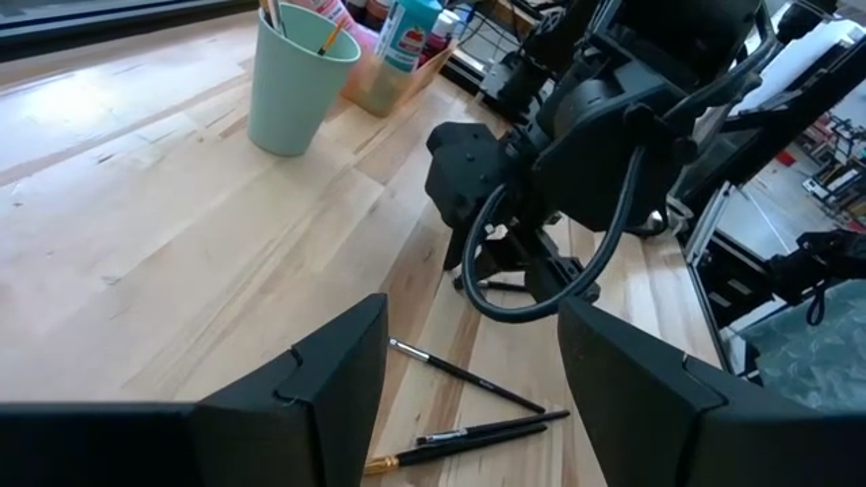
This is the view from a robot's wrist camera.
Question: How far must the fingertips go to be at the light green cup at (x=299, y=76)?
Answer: 0.293 m away.

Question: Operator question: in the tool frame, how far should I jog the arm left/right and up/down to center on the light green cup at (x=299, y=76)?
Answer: Move the gripper 0.116 m left and 0.064 m up.

